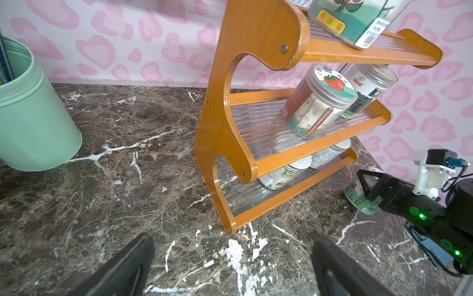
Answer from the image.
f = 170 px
the mint-green metal pencil cup camera distance: 9 inches
TCP lateral offset to the mint-green metal pencil cup: 11 inches left
